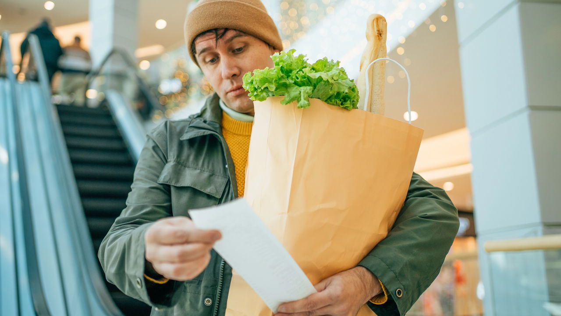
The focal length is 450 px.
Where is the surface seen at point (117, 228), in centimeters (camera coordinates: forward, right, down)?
(118, -43, 18)

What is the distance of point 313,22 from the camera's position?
7.42 m

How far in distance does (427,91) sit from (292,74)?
19.8 ft

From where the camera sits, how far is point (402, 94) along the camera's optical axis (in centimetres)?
633

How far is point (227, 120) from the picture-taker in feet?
5.01

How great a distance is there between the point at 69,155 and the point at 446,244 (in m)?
5.72

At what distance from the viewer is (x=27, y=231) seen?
3389 mm

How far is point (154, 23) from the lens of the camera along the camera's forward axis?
16016mm

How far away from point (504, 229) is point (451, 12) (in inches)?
98.4

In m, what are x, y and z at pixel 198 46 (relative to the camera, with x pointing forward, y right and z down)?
(1.48, -0.27, -0.37)

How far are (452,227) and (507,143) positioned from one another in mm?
2268

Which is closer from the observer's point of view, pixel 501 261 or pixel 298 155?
pixel 298 155

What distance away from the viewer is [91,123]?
7.05 m

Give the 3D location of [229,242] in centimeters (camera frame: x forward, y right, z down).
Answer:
(83, -9, 15)

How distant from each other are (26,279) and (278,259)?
3.53 metres

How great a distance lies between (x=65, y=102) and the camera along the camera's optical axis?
31.9ft

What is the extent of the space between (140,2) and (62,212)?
11.7m

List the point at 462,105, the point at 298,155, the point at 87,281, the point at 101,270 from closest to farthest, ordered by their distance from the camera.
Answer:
the point at 298,155 < the point at 87,281 < the point at 101,270 < the point at 462,105

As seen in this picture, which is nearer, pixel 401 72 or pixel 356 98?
pixel 356 98

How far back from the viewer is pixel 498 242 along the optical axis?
2463 mm

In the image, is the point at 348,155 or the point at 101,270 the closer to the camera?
the point at 348,155

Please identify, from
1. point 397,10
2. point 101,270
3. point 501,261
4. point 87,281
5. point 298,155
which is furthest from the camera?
point 397,10

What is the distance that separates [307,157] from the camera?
1.02 metres
